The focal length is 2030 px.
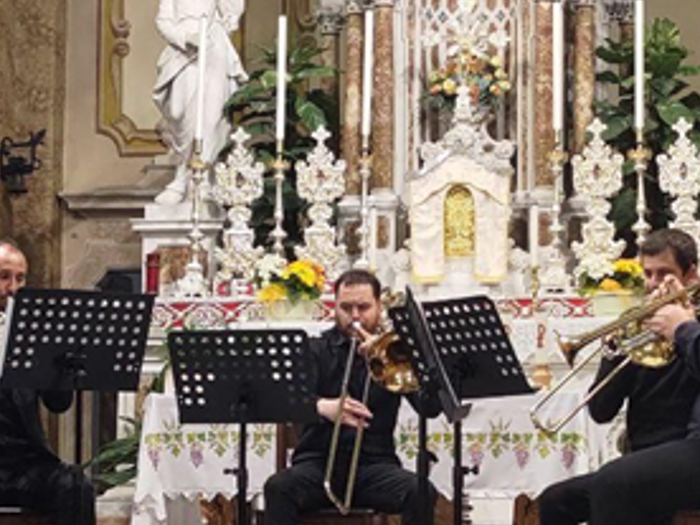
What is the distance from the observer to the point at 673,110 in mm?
11709

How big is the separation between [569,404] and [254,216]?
3636 millimetres

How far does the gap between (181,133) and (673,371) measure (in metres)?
6.36

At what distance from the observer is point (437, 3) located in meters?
12.0

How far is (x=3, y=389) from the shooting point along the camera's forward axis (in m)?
6.50

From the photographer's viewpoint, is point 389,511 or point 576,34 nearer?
point 389,511

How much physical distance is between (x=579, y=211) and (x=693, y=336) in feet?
19.3

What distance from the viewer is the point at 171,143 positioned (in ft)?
40.0

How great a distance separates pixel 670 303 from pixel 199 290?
5089 mm

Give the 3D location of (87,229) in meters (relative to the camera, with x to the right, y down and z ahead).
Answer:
(-1.90, -0.24, 14.74)

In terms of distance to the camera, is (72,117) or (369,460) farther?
(72,117)

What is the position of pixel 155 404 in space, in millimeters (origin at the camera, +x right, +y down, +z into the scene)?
(-817, 598, 8544)

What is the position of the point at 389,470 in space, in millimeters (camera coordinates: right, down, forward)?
(135, 713, 6947)

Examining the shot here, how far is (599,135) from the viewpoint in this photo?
1089 centimetres

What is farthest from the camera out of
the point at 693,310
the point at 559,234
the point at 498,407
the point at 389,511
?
the point at 559,234

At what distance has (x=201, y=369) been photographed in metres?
6.35

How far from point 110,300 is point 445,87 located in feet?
17.7

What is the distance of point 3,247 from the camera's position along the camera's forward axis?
22.2ft

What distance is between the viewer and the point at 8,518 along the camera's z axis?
6.72 m

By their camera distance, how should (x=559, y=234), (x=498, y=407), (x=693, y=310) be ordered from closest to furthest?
(x=693, y=310), (x=498, y=407), (x=559, y=234)

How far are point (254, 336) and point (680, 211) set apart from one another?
477 centimetres

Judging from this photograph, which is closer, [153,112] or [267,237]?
[267,237]

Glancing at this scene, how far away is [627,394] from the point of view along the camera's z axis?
20.6 feet
